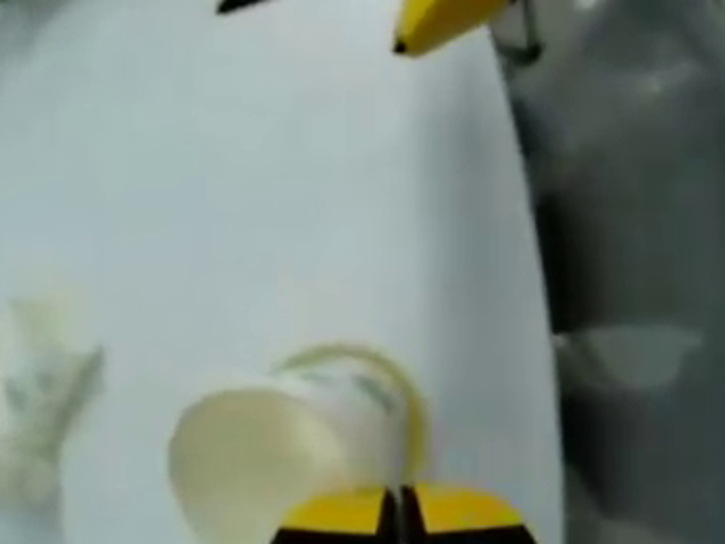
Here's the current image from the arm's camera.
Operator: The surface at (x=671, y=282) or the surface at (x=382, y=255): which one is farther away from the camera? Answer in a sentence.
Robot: That's the surface at (x=382, y=255).
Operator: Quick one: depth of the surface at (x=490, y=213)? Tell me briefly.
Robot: Close to 276 millimetres.
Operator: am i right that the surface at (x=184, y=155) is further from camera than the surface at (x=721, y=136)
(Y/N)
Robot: Y.
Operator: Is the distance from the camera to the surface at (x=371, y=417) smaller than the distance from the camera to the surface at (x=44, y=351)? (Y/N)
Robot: Y.
